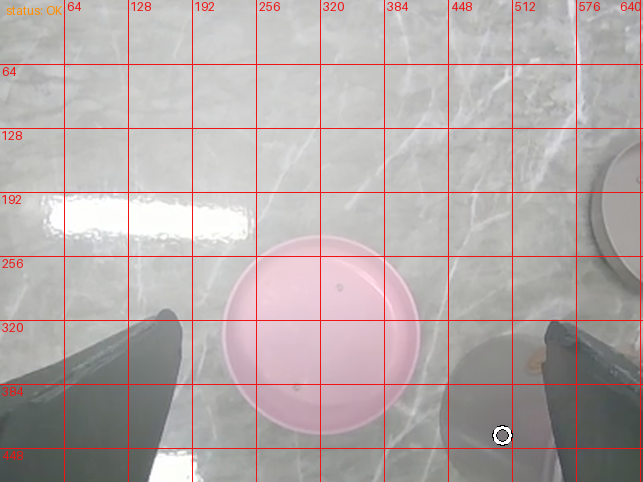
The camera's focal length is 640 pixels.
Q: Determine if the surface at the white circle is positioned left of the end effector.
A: no
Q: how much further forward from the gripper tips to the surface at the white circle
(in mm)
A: approx. 57mm
